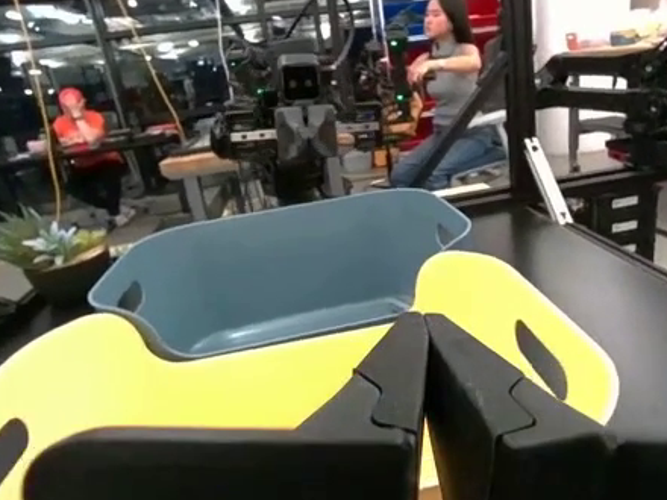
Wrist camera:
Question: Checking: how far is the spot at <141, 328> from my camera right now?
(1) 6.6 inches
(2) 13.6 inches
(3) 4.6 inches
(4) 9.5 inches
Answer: 2

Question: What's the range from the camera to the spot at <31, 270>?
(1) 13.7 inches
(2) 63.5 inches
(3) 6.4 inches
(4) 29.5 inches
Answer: 4

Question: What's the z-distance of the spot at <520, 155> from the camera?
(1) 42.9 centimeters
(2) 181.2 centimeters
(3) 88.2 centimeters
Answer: 3

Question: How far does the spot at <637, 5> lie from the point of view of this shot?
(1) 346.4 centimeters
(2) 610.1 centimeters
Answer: 1

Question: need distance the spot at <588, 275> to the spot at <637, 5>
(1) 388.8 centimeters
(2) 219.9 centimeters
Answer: 1

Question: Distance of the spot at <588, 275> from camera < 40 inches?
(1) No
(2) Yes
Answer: 2

